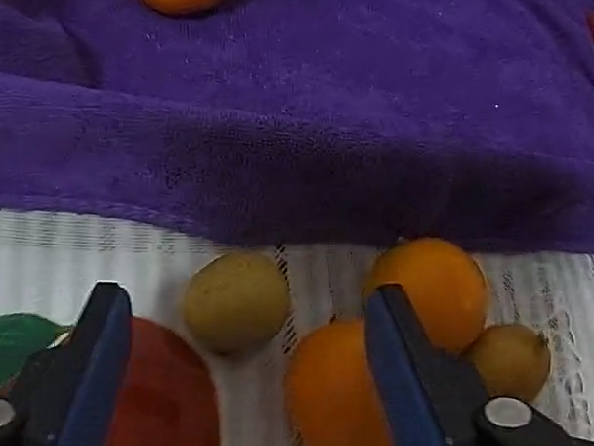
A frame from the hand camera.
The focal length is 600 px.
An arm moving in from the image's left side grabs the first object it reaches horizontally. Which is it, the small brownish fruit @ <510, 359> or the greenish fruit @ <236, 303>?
the greenish fruit
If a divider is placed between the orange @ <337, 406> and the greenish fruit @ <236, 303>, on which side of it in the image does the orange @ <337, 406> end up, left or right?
right
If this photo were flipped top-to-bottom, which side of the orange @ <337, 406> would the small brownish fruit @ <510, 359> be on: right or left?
right
